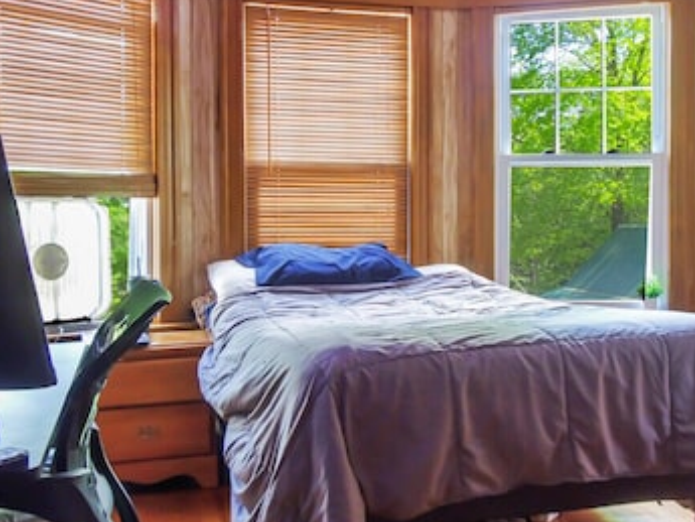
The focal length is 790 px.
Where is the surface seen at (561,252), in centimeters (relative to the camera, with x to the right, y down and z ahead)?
(112, -4, 412)

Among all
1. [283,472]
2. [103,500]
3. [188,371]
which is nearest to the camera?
[103,500]

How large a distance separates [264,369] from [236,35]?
209 cm

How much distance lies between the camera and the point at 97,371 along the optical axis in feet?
4.63

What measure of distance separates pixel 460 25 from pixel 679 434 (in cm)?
253

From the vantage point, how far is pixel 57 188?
3.34 m

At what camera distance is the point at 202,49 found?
12.4 feet

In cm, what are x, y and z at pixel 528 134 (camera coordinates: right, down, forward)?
(94, -66, 407)

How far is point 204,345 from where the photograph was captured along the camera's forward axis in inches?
129

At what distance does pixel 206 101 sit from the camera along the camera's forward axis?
12.5ft

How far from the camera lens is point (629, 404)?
2.19 m

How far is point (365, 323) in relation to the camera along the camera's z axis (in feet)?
8.18

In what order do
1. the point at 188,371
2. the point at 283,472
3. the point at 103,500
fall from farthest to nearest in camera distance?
the point at 188,371, the point at 283,472, the point at 103,500

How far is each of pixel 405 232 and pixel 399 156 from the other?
1.30 feet

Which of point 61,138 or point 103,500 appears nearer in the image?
point 103,500

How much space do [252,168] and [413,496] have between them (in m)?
2.24

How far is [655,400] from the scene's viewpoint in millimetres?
2218

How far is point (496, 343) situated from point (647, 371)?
447 mm

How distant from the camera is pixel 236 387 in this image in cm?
246

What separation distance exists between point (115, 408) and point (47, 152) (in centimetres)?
108

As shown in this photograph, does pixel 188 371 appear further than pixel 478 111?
No

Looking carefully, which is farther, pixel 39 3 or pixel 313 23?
pixel 313 23

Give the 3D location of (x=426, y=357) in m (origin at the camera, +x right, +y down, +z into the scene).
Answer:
(0.21, 0.25, 2.09)
